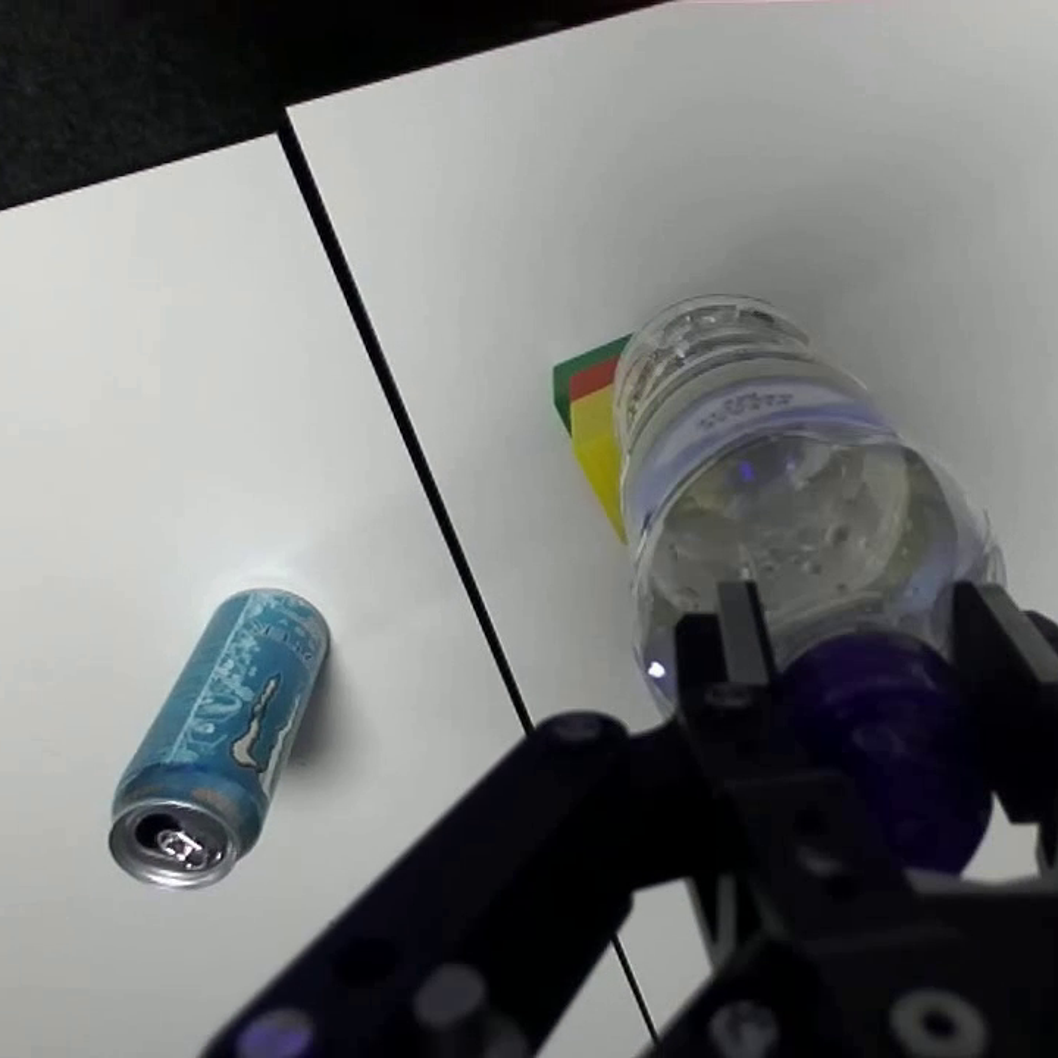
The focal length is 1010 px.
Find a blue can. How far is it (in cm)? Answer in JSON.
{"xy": [221, 735], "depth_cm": 46.2}
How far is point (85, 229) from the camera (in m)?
0.47
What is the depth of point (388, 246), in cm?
48.6
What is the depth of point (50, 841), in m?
0.65
